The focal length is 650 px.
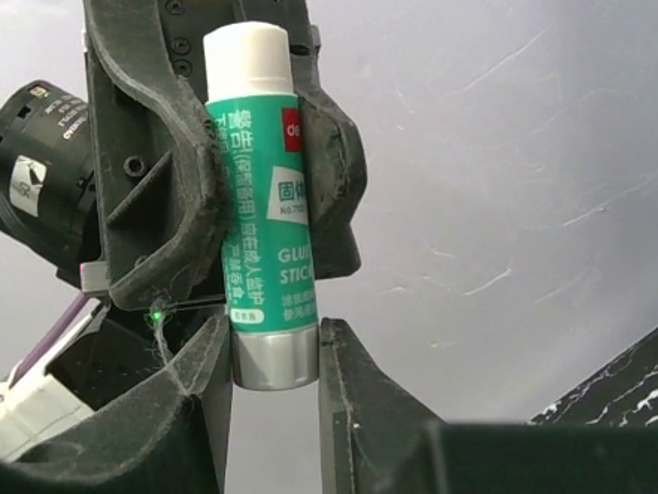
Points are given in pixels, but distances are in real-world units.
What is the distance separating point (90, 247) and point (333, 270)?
0.154 meters

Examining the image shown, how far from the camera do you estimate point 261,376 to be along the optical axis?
0.119m

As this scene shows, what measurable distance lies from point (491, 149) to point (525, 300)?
18.1 centimetres

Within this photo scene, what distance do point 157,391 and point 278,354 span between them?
45 mm

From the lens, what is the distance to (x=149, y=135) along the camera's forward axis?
19.0 centimetres

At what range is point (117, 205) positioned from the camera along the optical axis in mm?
182

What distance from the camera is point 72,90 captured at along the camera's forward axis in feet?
2.165

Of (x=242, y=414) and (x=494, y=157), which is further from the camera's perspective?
(x=494, y=157)

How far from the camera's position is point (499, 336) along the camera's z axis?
29.81 inches

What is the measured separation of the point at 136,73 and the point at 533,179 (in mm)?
596

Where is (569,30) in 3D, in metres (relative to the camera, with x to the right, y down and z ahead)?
(0.238, -0.215, 0.651)

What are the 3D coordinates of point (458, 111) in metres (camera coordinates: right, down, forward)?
(0.133, -0.140, 0.673)

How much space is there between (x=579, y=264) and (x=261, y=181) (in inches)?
26.24

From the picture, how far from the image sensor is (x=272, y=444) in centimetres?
12.5

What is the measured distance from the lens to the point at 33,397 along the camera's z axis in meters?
0.341

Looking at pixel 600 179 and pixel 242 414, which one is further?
pixel 600 179

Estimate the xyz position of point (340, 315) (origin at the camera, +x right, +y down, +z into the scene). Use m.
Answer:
(0.013, 0.079, 0.743)

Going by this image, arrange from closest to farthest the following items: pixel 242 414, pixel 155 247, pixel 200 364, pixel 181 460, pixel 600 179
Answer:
1. pixel 181 460
2. pixel 242 414
3. pixel 200 364
4. pixel 155 247
5. pixel 600 179

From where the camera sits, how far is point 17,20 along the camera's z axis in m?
0.637

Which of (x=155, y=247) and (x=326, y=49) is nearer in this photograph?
(x=155, y=247)

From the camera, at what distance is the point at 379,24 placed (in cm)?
64.3

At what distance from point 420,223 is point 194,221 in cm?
59.9

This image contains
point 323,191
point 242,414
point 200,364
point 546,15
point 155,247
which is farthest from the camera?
point 546,15
